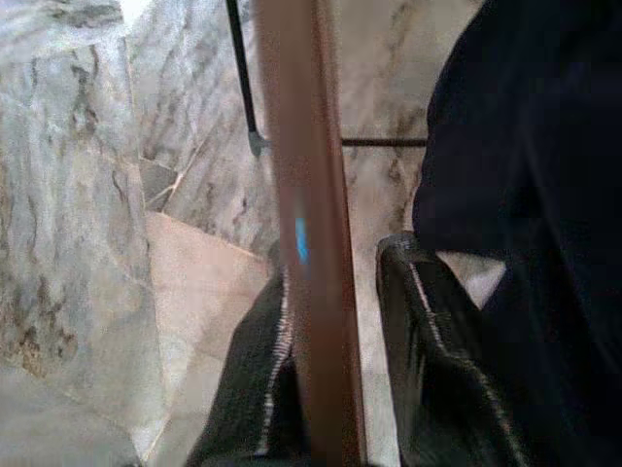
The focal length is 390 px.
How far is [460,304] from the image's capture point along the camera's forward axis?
69 mm

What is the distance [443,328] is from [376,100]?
2.808 ft

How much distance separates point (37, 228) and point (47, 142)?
0.19 m

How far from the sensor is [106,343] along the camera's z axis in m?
0.75

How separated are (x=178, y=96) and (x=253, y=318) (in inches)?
35.61

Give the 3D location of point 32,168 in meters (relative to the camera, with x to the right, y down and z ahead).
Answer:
(-0.590, -0.133, 0.838)

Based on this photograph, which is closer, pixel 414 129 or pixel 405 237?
pixel 405 237

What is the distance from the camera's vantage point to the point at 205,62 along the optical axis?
0.89 metres

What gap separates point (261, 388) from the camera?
0.06 metres

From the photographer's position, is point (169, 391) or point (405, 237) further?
point (169, 391)

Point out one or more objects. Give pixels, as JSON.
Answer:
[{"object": "pinkish-brown hanger", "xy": [306, 196]}]

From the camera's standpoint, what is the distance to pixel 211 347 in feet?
2.44

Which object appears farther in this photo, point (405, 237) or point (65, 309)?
point (65, 309)

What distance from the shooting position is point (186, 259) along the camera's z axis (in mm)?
783

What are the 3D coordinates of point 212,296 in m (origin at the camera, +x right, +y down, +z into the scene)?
(-0.190, 0.125, 0.764)

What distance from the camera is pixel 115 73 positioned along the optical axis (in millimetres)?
889

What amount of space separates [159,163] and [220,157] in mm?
128

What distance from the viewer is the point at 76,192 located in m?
0.82
